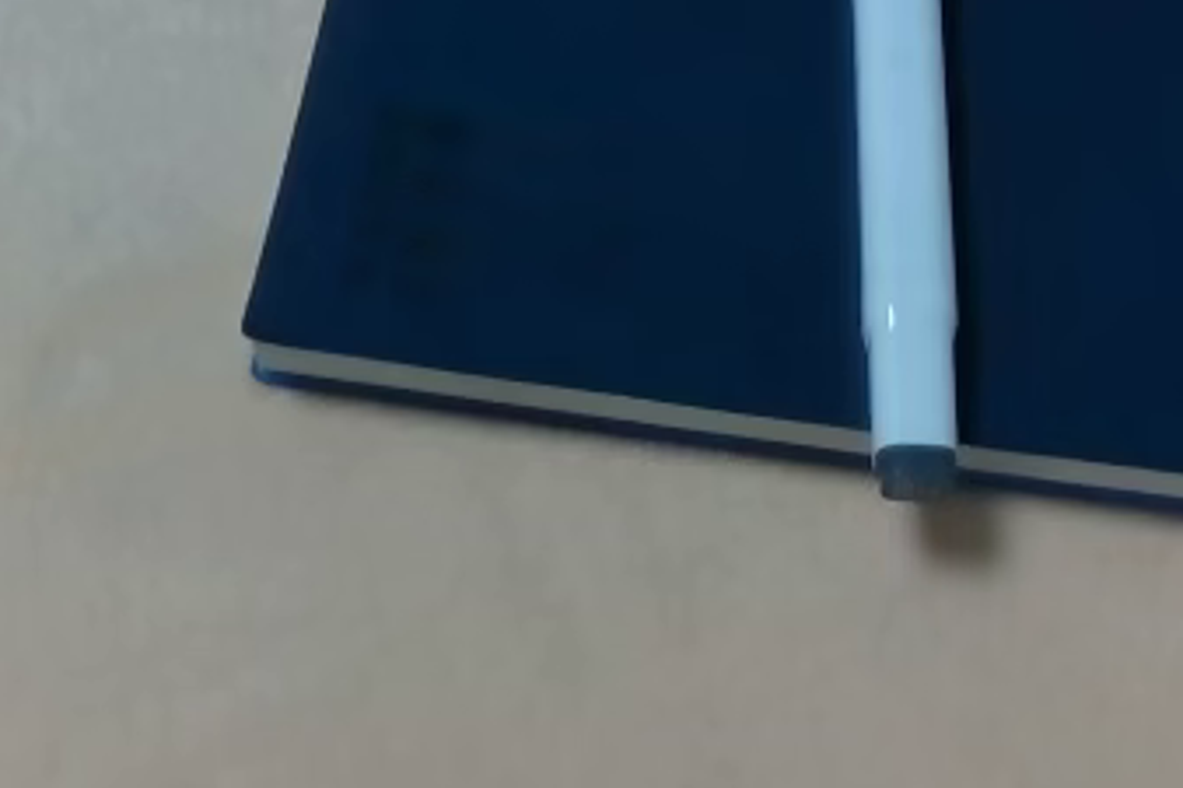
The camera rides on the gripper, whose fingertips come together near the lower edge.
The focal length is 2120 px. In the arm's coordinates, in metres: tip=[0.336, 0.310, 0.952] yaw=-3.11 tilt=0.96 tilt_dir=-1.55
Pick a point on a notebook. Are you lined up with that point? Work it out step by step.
Notebook: at (586, 103)
Going straight down, the gripper lands: below the image
Error right in the image ≈ 0.031 m
Error up in the image ≈ 0.192 m
Image right, in the arm's axes = (cos(yaw), sin(yaw)) = (cos(-3.11), sin(-3.11)) = (-1.000, -0.032)
Image up, in the arm's axes = (-sin(yaw), cos(yaw)) = (0.032, -1.000)
Move = error right × image right + error up × image up = 0.031 × (-1.000, -0.032) + 0.192 × (0.032, -1.000) = (-0.025, -0.193) m
Target = tip + move = (0.336, 0.310) + (-0.025, -0.193) = (0.311, 0.117) m
Distance to move = √((-0.025)² + (-0.193)²) = 0.195 m
Lined up (within 0.02 m)? 0.195 ≥ 0.02, so no
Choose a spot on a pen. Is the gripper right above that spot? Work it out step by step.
Pen: at (897, 138)
Going straight down, the gripper lands: below the image
Error right in the image ≈ 0.085 m
Error up in the image ≈ 0.174 m
Image right, in the arm's axes = (cos(yaw), sin(yaw)) = (cos(-3.11), sin(-3.11)) = (-1.000, -0.032)
Image up, in the arm's axes = (-sin(yaw), cos(yaw)) = (0.032, -1.000)
Move = error right × image right + error up × image up = 0.085 × (-1.000, -0.032) + 0.174 × (0.032, -1.000) = (-0.079, -0.177) m
Target = tip + move = (0.336, 0.310) + (-0.079, -0.177) = (0.257, 0.133) m
Distance to move = √((-0.079)² + (-0.177)²) = 0.194 m
Lined up (within 0.02 m)? 0.194 ≥ 0.02, so no
